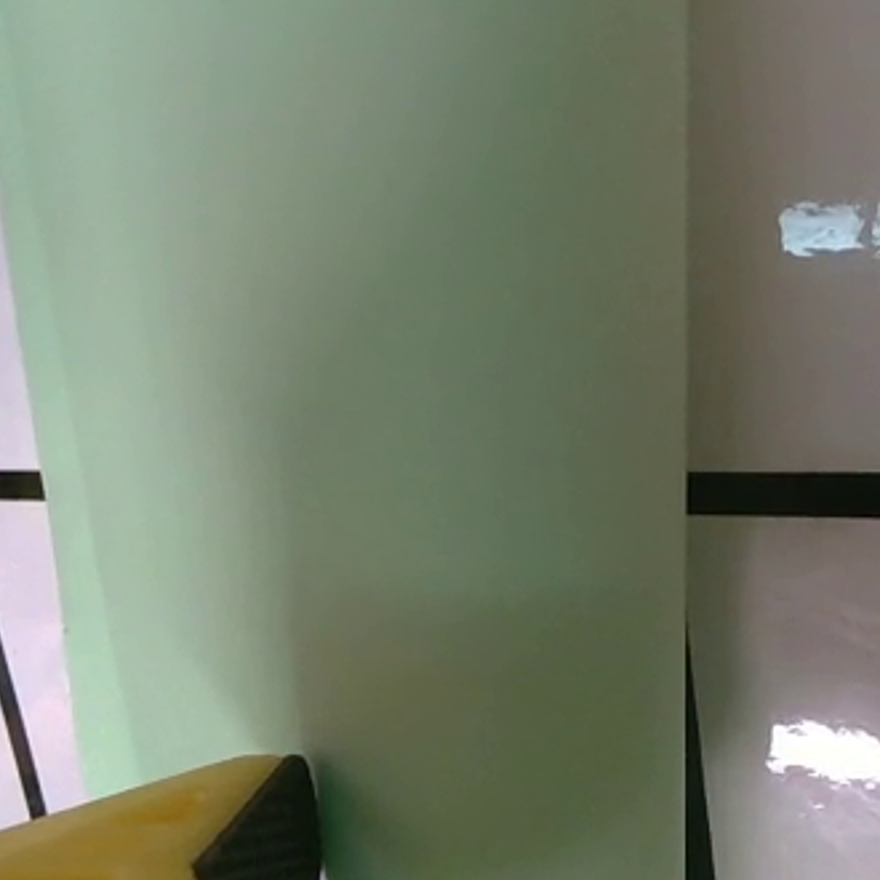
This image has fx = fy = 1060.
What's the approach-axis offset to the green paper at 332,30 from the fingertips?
~0.037 m
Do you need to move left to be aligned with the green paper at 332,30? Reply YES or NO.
YES
